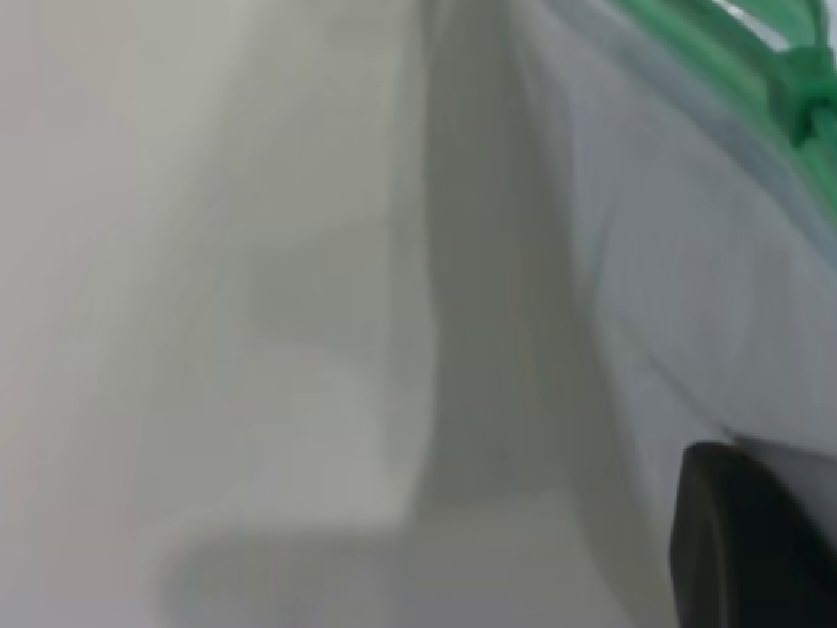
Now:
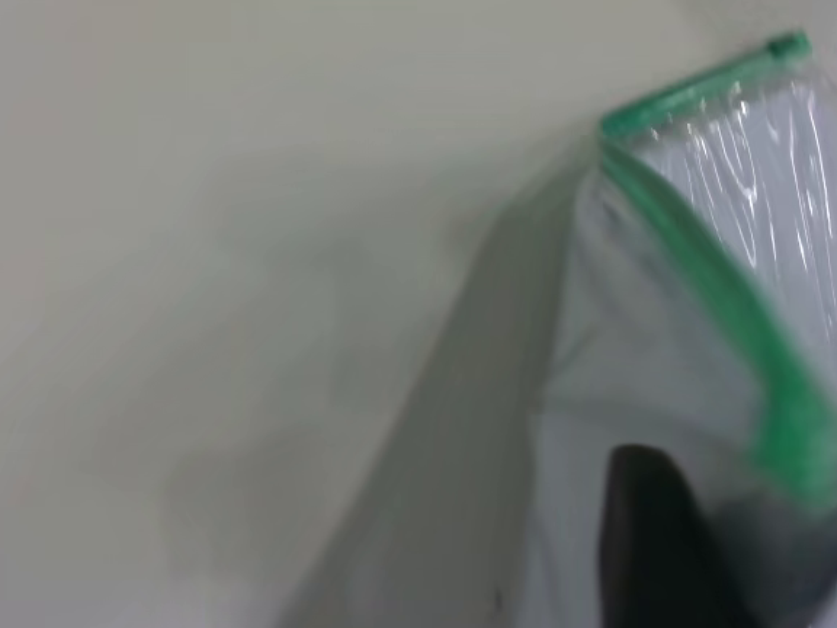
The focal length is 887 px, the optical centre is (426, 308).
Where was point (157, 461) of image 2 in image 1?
[189, 416]
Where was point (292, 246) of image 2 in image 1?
[246, 181]
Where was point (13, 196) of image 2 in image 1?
out of view
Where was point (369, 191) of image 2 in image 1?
[302, 98]
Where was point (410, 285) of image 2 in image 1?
[366, 179]
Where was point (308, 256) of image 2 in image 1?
[263, 185]
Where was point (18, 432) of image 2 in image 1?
[68, 429]
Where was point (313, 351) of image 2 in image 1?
[293, 274]
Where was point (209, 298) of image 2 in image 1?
[187, 258]
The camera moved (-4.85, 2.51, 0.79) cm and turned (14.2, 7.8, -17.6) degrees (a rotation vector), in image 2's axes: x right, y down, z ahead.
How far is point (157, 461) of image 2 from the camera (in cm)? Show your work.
In image 1: (189, 416)
Lens distortion: small
Without the rotation = (189, 416) rotated by (-14.2, -7.8, 17.6) degrees = (-22, 552)
Parallax in x = -22 − 157 = -179 px
Pixels from centre = -22 − 426 = -448 px
Depth = (focal length × move right − pixels from centre × move ahead) ÷ parallax = (887 × (-4.85) − (-448) × 0.79) ÷ (-179) = (-4301.95 − (-353.92)) ÷ (-179) = -3948.03 ÷ (-179) = 22.1 cm
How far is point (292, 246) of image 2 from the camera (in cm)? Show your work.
In image 1: (246, 181)
Lens distortion: small
Without the rotation = (246, 181) rotated by (-14.2, -7.8, 17.6) degrees = (135, 330)
Parallax in x = 135 − 292 = -157 px
Pixels from centre = 135 − 426 = -291 px
Depth = (focal length × move right − pixels from centre × move ahead) ÷ parallax = (887 × (-4.85) − (-291) × 0.79) ÷ (-157) = (-4301.95 − (-229.89)) ÷ (-157) = -4072.06 ÷ (-157) = 25.9 cm
